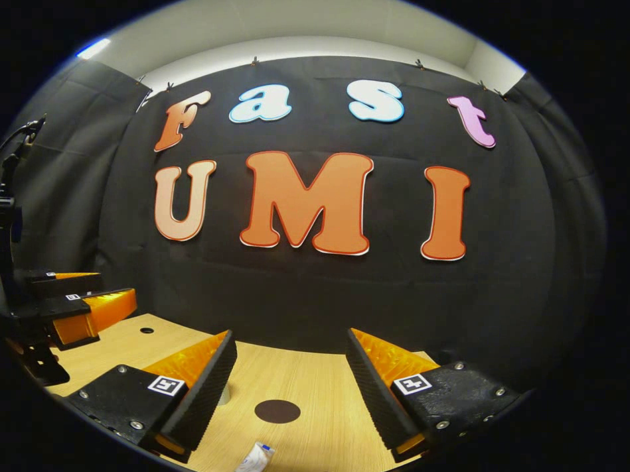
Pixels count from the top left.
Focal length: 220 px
**Question:** Depth of the surface at (272, 180) from the viewer?
**Answer:** Approximately 56 cm.

**Question:** The surface at (411, 343) nearer to the lens than the surface at (185, 235)?
**Answer:** Yes.

**Question:** What is the Euclidean distance between the surface at (263, 256) and the surface at (218, 175)?
**Answer:** Approximately 32 cm.

**Question:** In this picture, how far from the camera is the surface at (263, 256)?
**Answer:** Approximately 58 cm.

**Question:** how far away is the surface at (196, 311) from the camera in this shot
**Answer:** Approximately 62 cm.

**Question:** How far does the camera sit from the surface at (218, 175)?
**Answer:** Approximately 59 cm.

**Question:** Tell me the distance from the viewpoint to the surface at (263, 200).
**Answer:** Approximately 57 cm.

**Question:** Any idea how far the surface at (263, 200) is from the surface at (272, 180)?
**Answer:** Approximately 7 cm.

